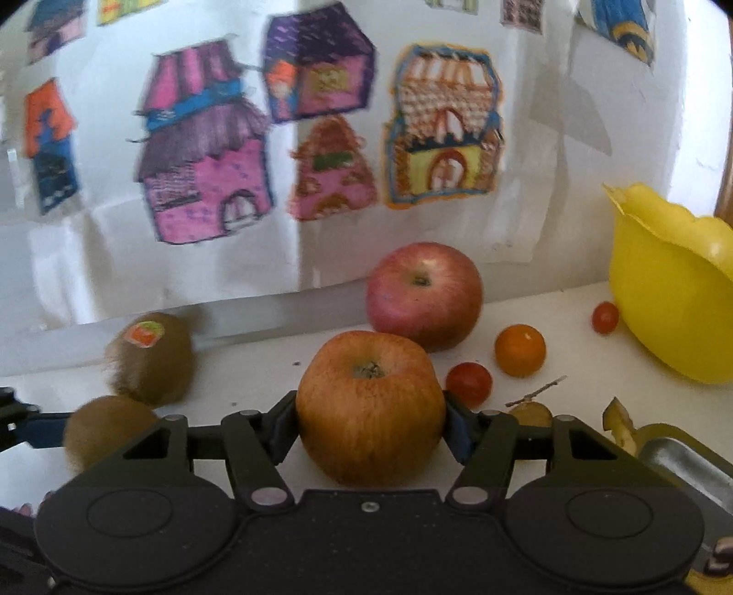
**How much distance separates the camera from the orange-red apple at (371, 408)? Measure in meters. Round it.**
0.10 m

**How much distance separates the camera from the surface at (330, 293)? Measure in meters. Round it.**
0.21 m

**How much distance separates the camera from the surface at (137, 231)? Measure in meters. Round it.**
0.15 m

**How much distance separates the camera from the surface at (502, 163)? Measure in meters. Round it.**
0.20 m

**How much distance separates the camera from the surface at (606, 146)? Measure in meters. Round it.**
0.21 m

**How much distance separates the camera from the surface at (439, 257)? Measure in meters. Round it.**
0.19 m

